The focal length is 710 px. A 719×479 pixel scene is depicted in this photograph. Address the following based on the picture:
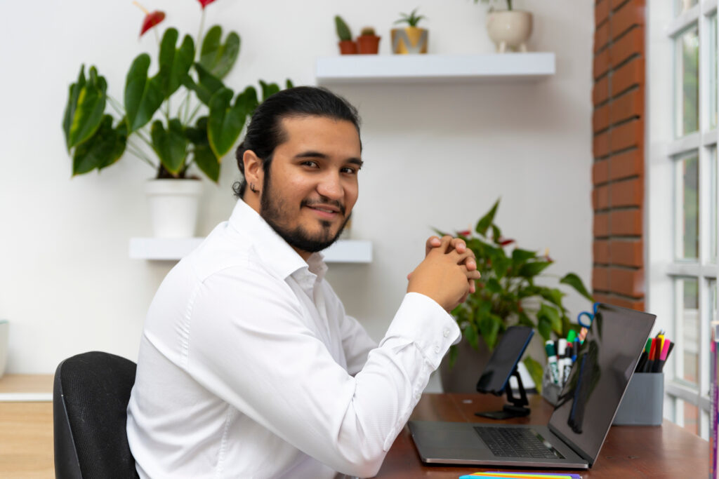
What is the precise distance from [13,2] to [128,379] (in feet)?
5.86

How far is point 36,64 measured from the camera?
2500 mm

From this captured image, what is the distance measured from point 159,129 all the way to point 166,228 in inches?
12.9

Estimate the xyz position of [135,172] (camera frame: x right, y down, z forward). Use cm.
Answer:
(-80, -24, 251)

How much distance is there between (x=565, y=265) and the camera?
2480 millimetres

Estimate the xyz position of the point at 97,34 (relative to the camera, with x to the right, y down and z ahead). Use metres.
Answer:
(-0.93, -0.73, 2.50)

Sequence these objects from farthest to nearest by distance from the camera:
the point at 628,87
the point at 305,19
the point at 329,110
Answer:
the point at 305,19 > the point at 628,87 > the point at 329,110

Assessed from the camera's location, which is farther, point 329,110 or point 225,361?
point 329,110

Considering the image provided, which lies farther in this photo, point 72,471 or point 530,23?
point 530,23

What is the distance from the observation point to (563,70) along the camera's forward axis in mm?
2473

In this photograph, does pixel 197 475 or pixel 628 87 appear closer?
pixel 197 475

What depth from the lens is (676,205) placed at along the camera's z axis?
1.99 metres

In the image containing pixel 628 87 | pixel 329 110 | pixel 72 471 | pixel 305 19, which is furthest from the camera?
pixel 305 19

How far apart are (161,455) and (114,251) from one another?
1.47 metres

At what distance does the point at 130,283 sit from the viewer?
252cm

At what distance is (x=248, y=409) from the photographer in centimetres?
109

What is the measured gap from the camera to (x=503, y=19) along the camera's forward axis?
91.2 inches

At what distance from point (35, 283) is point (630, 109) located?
2071 mm

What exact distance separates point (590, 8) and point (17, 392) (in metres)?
2.27

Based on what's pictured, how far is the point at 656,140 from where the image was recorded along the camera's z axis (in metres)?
2.02

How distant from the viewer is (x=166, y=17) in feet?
8.21

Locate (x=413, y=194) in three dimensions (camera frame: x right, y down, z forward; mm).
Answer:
(190, -159, 2506)

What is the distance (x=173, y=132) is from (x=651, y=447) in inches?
66.3
